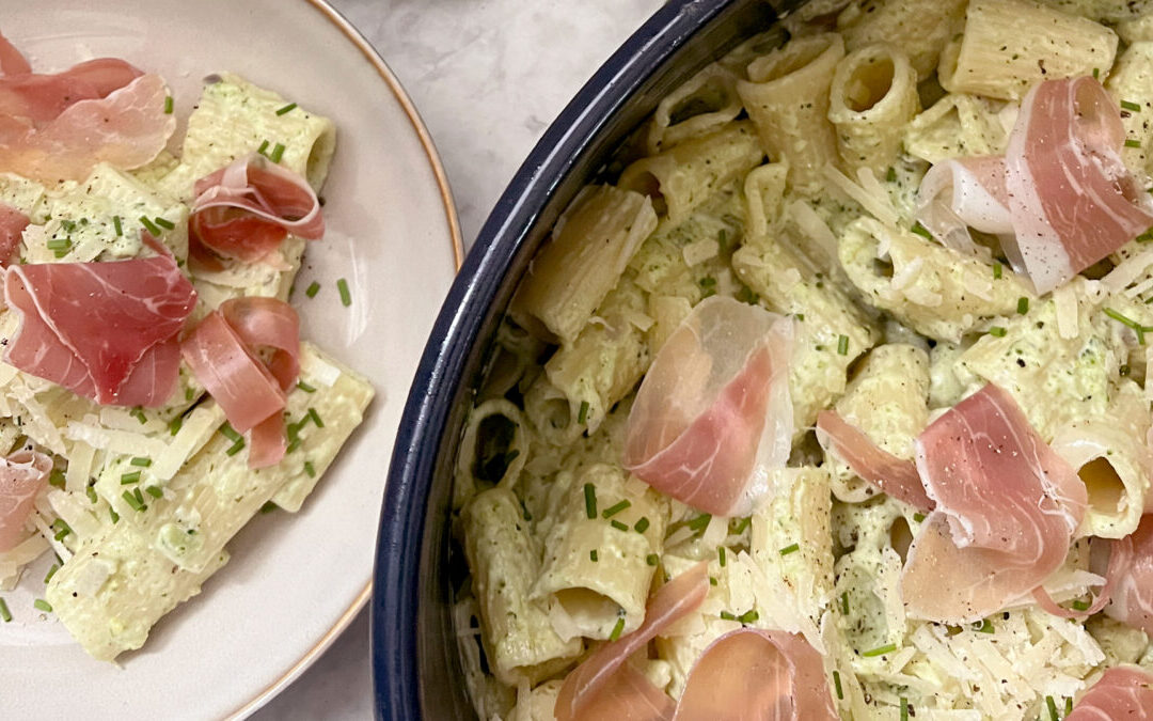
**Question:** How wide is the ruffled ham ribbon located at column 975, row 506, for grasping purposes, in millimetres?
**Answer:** 38

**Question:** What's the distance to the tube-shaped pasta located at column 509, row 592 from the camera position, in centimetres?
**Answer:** 31.7

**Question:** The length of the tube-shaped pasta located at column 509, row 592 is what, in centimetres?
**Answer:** 3.8

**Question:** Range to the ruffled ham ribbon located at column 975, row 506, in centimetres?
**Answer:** 31.7

